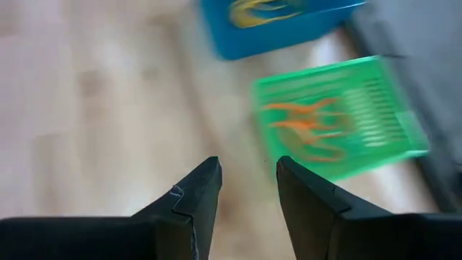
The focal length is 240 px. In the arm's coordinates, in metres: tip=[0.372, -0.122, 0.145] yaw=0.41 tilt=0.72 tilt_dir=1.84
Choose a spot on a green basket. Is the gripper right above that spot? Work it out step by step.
Green basket: pixel (339, 118)
Going straight down, the gripper lands at: (222, 193)
Gap right in the image ≈ 0.142 m
Gap up in the image ≈ 0.090 m
Image right, in the arm's axes = (cos(yaw), sin(yaw)) = (cos(0.41), sin(0.41)) = (0.917, 0.399)
Image up, in the arm's axes = (-sin(yaw), cos(yaw)) = (-0.399, 0.917)
Move = gap right × image right + gap up × image up = 0.142 × (0.917, 0.399) + 0.090 × (-0.399, 0.917) = (0.094, 0.139) m
Target = tip + move = (0.372, -0.122) + (0.094, 0.139) = (0.466, 0.017) m
Length of the move = √(0.094² + 0.139²) = 0.168 m
Lined up (within 0.02 m)? 0.168 ≥ 0.02, so no
